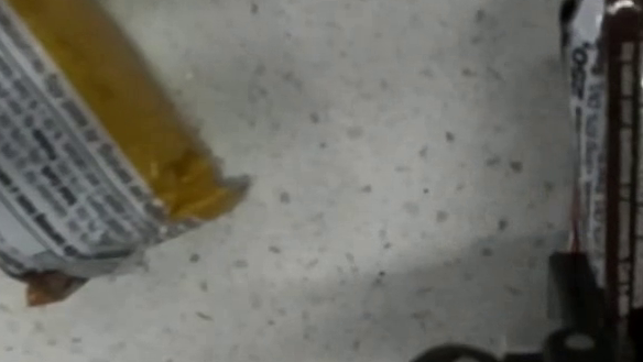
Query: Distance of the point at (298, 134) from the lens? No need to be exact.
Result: 17 cm or so.
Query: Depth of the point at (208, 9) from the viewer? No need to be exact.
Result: Its depth is about 16 cm.
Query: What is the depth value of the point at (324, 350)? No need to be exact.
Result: It's roughly 20 cm from the lens.
